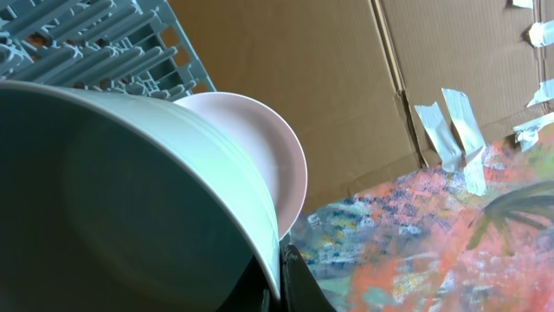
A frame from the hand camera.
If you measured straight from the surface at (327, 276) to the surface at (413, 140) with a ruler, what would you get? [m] 0.497 m
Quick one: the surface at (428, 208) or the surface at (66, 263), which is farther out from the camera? the surface at (428, 208)
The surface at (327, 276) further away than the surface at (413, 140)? yes
